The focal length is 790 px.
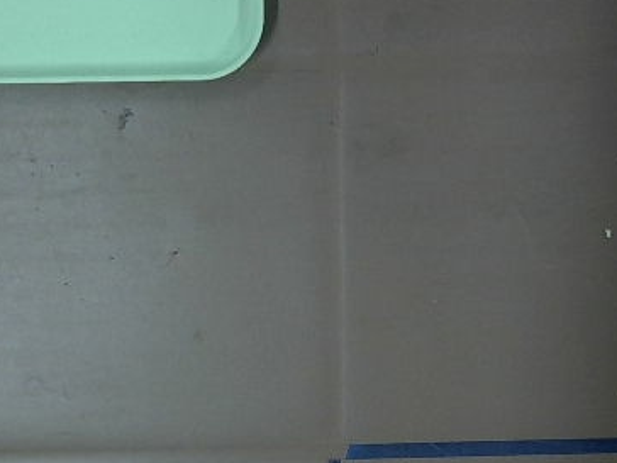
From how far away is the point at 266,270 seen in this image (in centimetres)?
45.6

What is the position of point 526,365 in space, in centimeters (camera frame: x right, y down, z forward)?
(13.0, 8.0, 47.1)

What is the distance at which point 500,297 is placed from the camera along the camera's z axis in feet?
1.512

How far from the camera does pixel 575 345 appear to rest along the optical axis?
1.535ft

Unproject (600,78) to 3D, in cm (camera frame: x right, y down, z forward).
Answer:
(16.2, -8.5, 43.2)

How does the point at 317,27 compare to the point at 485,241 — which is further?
the point at 485,241

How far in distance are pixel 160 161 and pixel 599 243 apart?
25.6cm

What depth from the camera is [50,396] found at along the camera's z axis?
47.3 cm

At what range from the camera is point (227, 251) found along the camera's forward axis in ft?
1.489

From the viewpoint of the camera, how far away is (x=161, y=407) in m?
0.475

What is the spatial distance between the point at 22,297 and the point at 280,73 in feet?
0.647

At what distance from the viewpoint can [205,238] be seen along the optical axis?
452 millimetres

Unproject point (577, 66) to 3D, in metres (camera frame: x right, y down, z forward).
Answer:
(0.148, -0.091, 0.430)

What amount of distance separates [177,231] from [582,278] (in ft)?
0.776

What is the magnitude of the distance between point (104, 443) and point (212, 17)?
0.260 metres

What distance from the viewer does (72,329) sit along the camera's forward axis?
1.522ft

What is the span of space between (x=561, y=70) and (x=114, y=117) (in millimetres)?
249

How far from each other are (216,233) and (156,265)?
3.9cm

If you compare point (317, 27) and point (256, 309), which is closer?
point (317, 27)

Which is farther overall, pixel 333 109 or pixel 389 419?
pixel 389 419

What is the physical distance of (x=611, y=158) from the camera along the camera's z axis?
44.2cm
